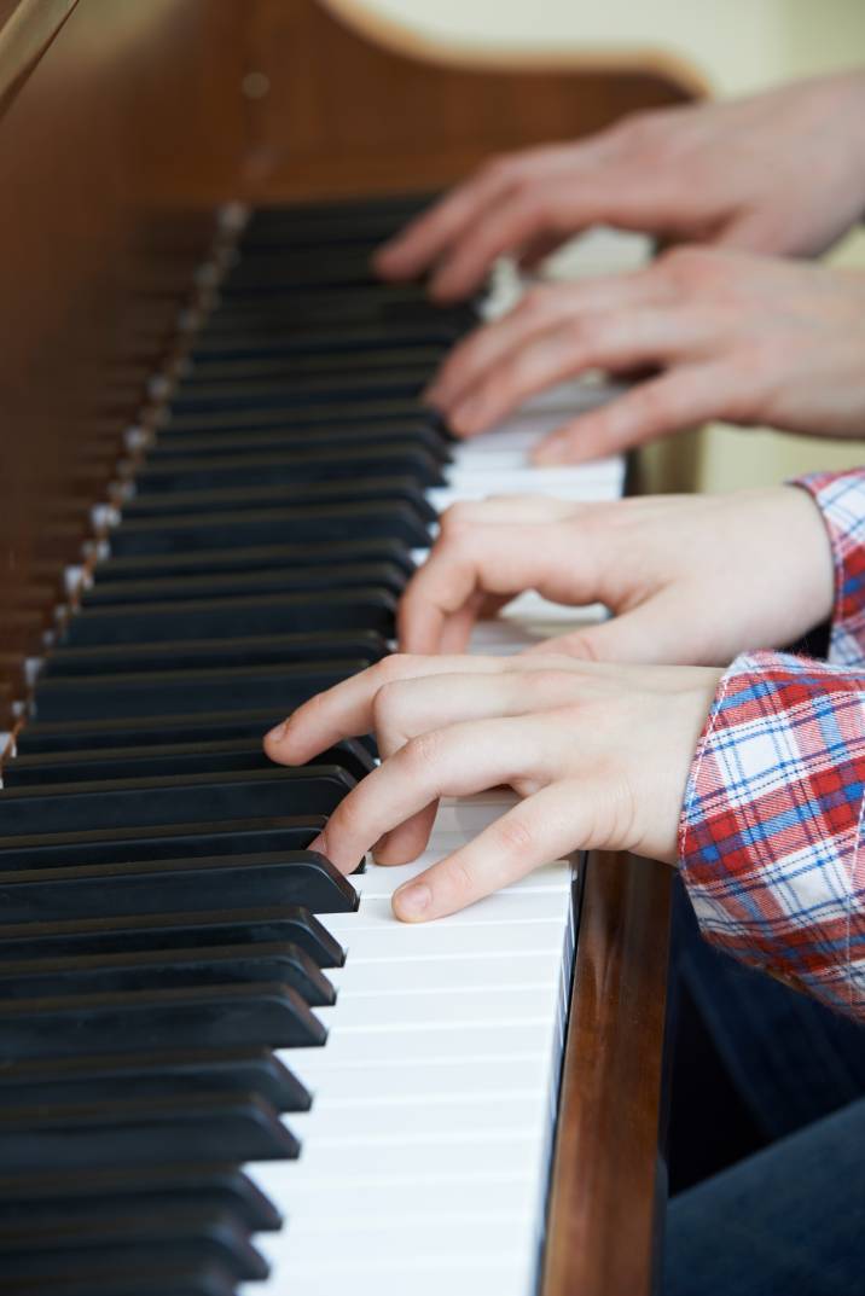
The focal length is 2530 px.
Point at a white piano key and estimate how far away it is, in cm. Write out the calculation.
Location: (424, 1044)
Edges: (282, 1059), (551, 1033)
Size in pixels = sqrt((551 - 282)^2 + (1059 - 1033)^2) = 270 px
True size: about 5.5 cm
Distance from the camera = focal length * true size / size in pixels = 2530 * 5.5 / 270 = 51.5 cm
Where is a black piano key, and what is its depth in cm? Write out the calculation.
Location: (176, 733)
Edges: (21, 731), (369, 742)
Size in pixels = sqrt((369 - 21)^2 + (742 - 731)^2) = 348 px
True size: about 8.4 cm
Distance from the camera = focal length * true size / size in pixels = 2530 * 8.4 / 348 = 61.1 cm
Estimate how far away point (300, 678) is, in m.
0.623
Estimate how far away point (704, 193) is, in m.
0.851
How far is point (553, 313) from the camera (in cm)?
76.6
